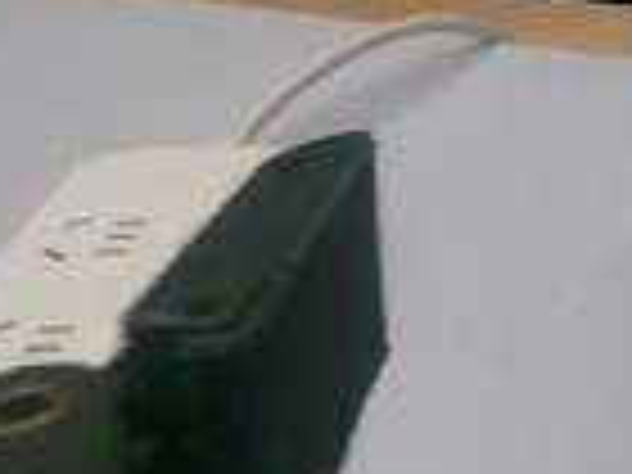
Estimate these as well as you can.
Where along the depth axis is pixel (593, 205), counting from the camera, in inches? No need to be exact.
12 in
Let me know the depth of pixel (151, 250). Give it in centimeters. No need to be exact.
27 cm
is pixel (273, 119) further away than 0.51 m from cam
nope
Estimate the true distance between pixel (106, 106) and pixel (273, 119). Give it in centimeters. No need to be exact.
7 cm
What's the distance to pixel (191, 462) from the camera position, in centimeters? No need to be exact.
7 cm
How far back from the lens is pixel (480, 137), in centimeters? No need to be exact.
35 cm
